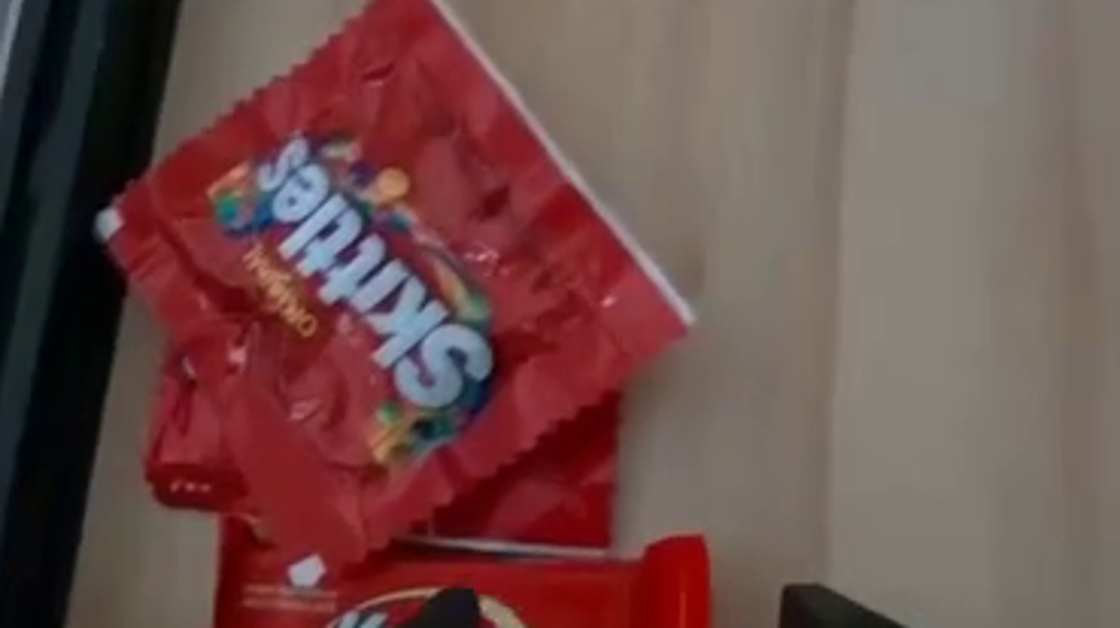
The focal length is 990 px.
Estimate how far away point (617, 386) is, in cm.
16.0
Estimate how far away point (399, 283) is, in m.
0.153
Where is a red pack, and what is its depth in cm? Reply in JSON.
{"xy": [405, 292], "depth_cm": 15.3}
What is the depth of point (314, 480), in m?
0.154
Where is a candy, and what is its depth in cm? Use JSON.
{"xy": [544, 502], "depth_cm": 15.8}
